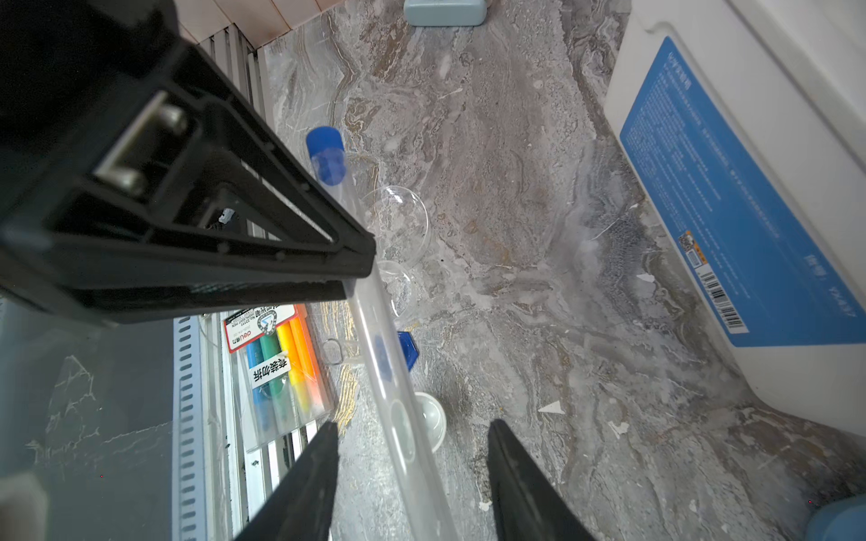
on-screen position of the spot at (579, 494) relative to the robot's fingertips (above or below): below
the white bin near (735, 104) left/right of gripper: right
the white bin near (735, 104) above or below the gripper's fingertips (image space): above
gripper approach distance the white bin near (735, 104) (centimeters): 11.2
